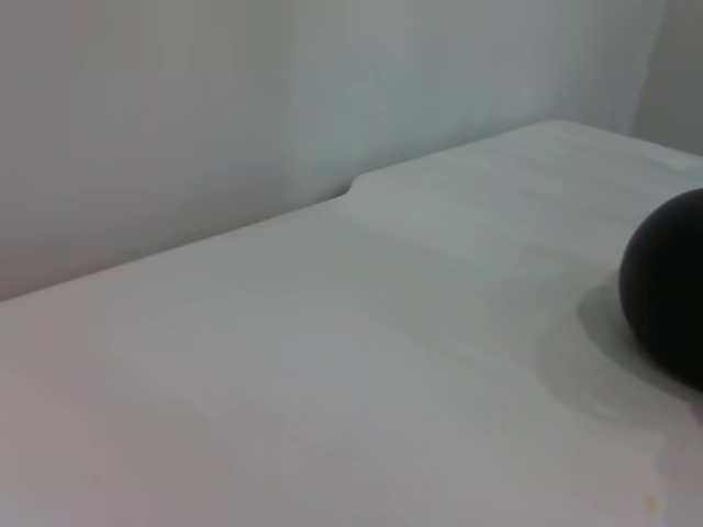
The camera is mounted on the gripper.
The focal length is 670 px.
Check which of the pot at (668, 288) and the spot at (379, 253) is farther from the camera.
The spot at (379, 253) lies farther out.
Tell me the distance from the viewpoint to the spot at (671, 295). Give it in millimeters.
Roughly 326 millimeters.
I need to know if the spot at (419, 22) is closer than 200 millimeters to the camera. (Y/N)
N.
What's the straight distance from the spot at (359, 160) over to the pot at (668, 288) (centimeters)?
About 31.5 centimeters, straight-line.
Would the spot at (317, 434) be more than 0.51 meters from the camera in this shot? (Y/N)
N.
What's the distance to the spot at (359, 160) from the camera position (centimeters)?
Looks like 58.9 centimeters.
